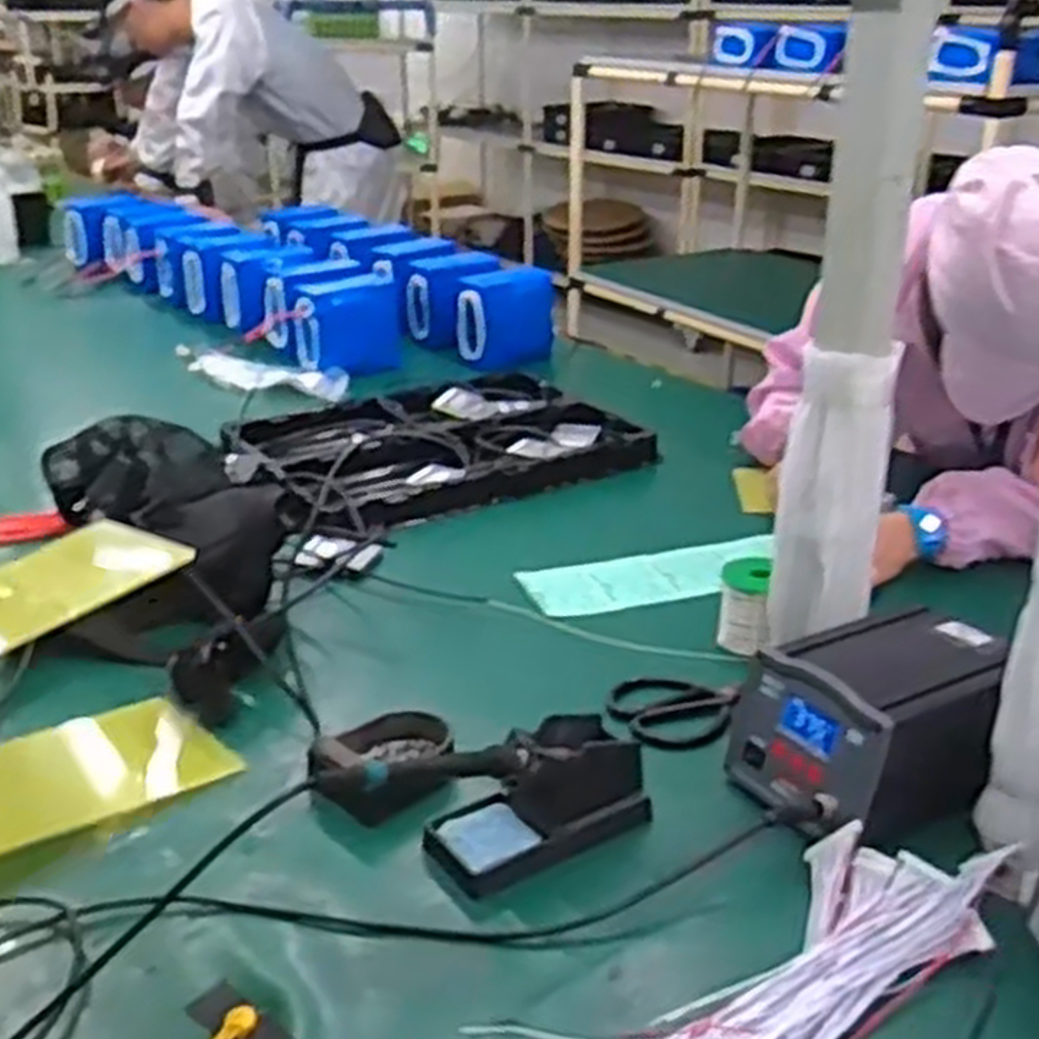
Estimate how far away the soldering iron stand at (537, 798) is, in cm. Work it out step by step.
Edge pixels: (424, 851), (641, 749)
True size ~ 16.7 cm
Apparent size = sqrt((641 - 424)**2 + (851 - 749)**2) = 240 px
Focal length ~ 1150 px
Depth = focal length * true size / apparent size = 1150 * 16.7 / 240 = 80.0 cm
